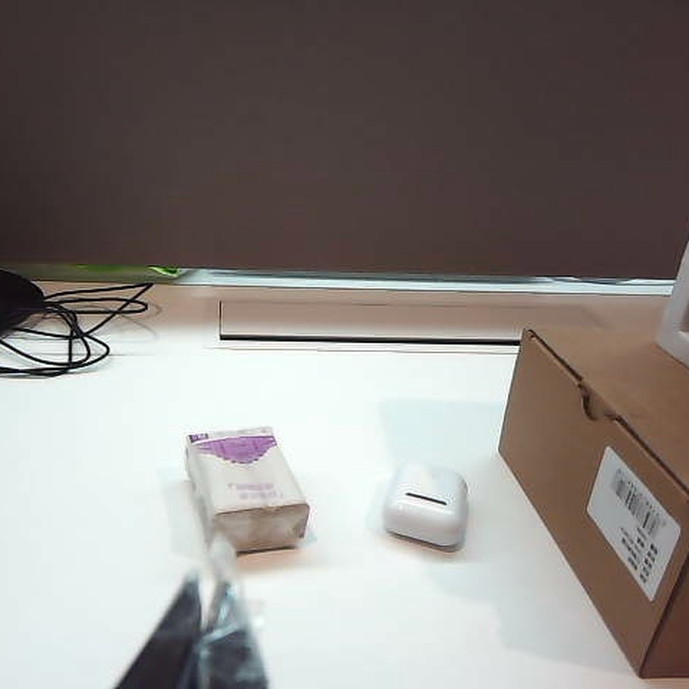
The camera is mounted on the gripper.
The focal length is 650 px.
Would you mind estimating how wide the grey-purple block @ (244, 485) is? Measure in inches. About 2.1 inches
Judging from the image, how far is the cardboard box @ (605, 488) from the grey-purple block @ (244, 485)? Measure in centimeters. About 17.9 centimeters
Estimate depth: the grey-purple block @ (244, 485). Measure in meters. About 0.350 meters
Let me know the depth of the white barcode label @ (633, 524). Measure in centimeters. About 29.7 centimeters
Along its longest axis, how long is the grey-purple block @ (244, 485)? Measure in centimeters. About 7.5 centimeters
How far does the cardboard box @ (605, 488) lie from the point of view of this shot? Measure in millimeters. About 319 millimeters
